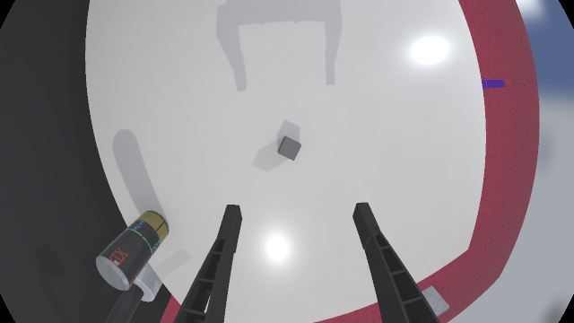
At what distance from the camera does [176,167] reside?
245mm

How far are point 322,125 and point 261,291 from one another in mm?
308

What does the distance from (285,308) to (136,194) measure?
1.158ft

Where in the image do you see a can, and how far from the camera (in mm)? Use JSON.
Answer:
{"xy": [132, 249], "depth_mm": 168}

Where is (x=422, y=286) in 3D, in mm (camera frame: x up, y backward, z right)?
(-1386, -1496, 1505)

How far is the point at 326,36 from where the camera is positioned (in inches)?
8.71

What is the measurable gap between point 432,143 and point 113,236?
0.759 m

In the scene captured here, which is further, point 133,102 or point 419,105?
point 419,105

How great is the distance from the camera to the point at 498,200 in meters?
1.374

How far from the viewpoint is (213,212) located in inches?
10.40

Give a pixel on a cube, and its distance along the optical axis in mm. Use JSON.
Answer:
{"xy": [289, 148], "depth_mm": 231}

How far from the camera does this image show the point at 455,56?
0.235 meters

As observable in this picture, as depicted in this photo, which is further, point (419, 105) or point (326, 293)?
point (326, 293)

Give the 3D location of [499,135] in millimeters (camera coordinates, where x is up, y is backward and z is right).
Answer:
(265, -1167, 2202)

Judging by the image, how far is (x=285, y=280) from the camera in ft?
1.000

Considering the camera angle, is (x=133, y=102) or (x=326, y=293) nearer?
(x=133, y=102)

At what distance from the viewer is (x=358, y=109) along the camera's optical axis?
0.247 meters

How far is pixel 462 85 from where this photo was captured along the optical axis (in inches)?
9.81

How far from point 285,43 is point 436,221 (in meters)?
0.421
